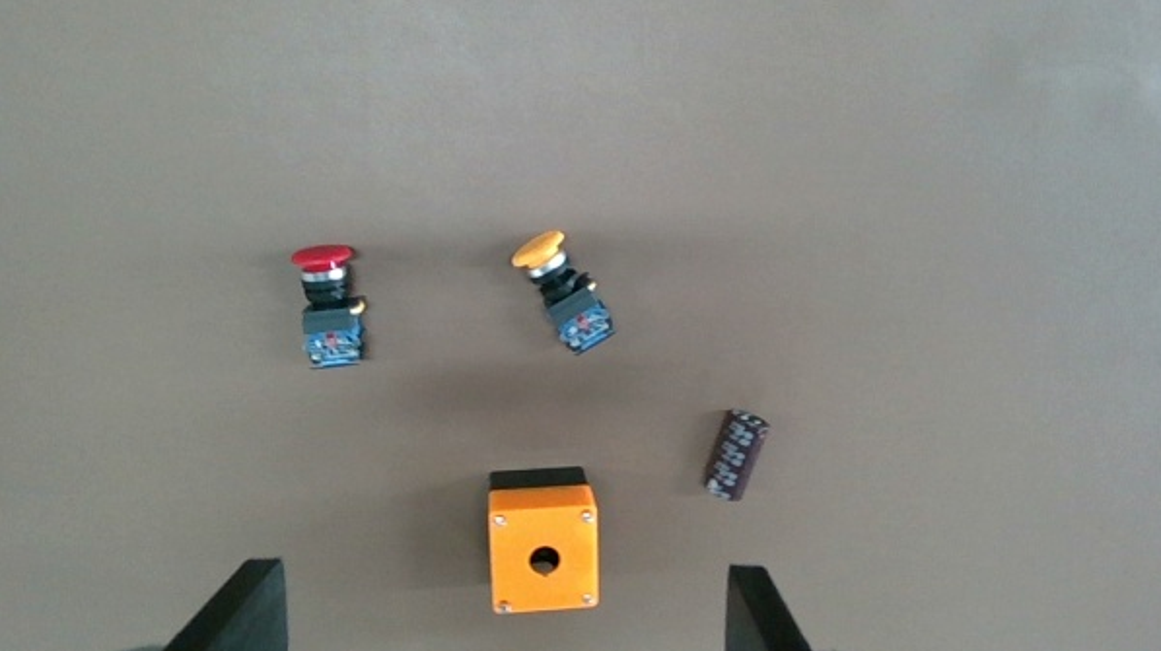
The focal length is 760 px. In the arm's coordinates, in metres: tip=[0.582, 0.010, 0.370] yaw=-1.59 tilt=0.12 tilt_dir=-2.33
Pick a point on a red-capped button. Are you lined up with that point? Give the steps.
Red-capped button: pixel (317, 259)
Spot straight below the gripper: (495, 293)
Error right in the picture ≈ -0.113 m
Error up in the picture ≈ 0.030 m
Picture right, in the arm's axes = (cos(yaw), sin(yaw)) = (cos(-1.59), sin(-1.59)) = (-0.019, -1.000)
Picture up, in the arm's axes = (-sin(yaw), cos(yaw)) = (1.000, -0.019)
Move = error right * picture right + error up * picture up = -0.113 * (-0.019, -1.000) + 0.030 * (1.000, -0.019) = (0.032, 0.112) m
Goal = tip + move = (0.582, 0.010) + (0.032, 0.112) = (0.614, 0.122) m
Distance to move = sqrt(0.032^2 + 0.112^2) = 0.116 m
Lined up (within 0.02 m)? 0.116 >= 0.02, so no
